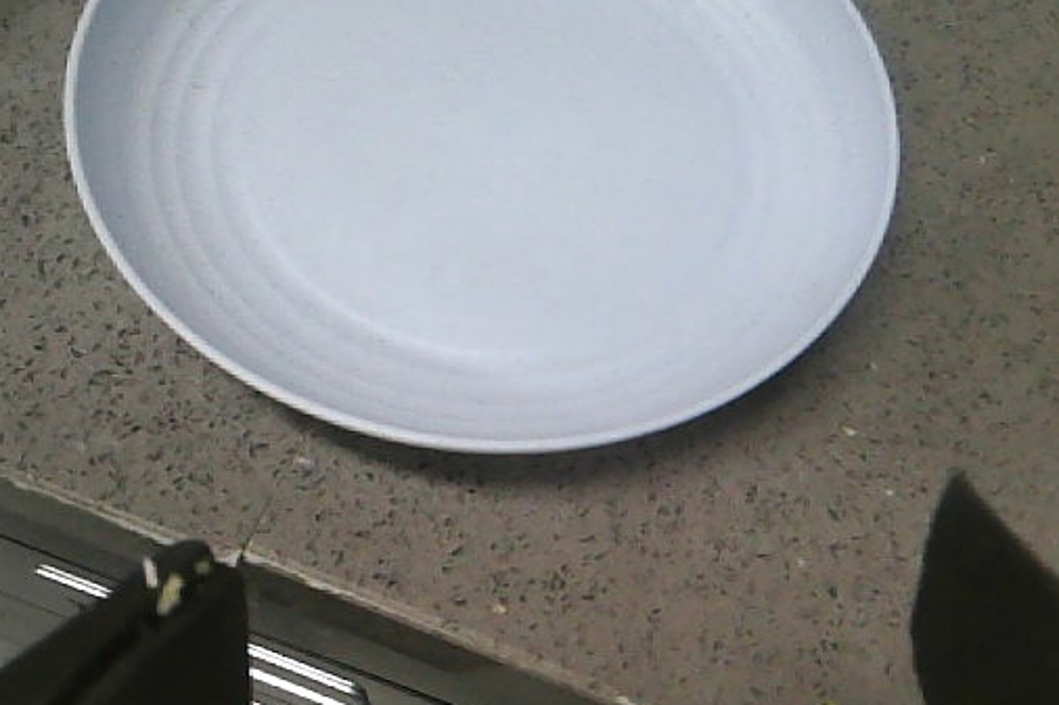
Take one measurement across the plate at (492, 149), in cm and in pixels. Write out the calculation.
Physical size ≈ 22.0 cm
Edge pixels: (70, 149), (896, 149)
Size in the image = 896 - 70 = 826 px
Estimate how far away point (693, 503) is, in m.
0.26
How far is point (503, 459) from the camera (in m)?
0.26
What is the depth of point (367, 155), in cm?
30.2
